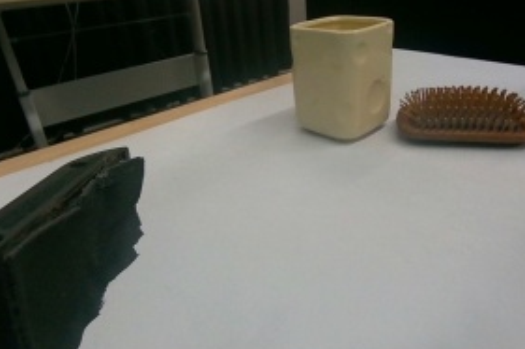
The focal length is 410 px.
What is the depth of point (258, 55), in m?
2.669
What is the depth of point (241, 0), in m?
2.419
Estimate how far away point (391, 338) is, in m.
0.200
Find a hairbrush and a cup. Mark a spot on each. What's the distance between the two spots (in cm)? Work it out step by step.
Hairbrush: at (464, 114), depth ≈ 37.3 cm
Cup: at (342, 43), depth ≈ 35.9 cm
Difference in the image plane ≈ 12.9 cm
Depth difference = 37.3 - 35.9 = 1.4 cm
Distance = sqrt(difference in the image plane^2 + depth difference^2) = sqrt(12.9^2 + 1.4^2) = 13.0 cm
